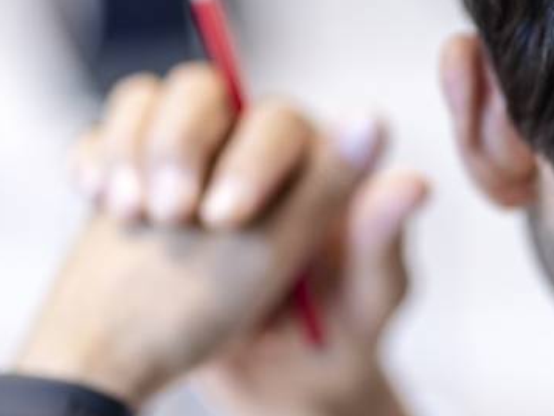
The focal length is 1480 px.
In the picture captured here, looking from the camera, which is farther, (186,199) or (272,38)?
(272,38)

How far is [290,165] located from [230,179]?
0.14 feet

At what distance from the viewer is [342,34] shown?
3348 millimetres

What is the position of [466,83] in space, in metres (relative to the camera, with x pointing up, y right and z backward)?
(0.06, 0.09, -0.68)

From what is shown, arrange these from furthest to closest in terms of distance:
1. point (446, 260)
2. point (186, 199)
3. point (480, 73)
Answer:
point (446, 260) → point (186, 199) → point (480, 73)

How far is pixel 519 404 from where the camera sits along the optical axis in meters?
3.31

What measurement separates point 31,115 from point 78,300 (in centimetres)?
301

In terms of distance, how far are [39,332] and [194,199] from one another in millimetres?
113

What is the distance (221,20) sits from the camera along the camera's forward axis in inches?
32.6

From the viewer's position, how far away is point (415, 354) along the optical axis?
3275 mm

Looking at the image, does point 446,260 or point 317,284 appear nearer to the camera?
point 317,284

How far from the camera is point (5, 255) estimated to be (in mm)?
3940

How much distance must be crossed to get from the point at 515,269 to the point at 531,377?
0.81ft

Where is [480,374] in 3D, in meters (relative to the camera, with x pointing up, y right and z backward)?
(-0.38, 0.46, -3.34)

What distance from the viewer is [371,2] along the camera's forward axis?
331 centimetres

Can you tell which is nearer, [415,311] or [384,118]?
[384,118]

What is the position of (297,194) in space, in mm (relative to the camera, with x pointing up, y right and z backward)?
(8, 12, -847)

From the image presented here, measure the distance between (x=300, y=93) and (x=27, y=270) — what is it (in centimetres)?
96

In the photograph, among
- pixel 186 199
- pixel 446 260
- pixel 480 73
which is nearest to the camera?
pixel 480 73

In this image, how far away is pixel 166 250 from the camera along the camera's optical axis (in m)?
0.84

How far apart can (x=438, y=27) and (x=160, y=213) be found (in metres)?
2.46

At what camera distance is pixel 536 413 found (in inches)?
130

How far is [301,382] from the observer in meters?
0.94
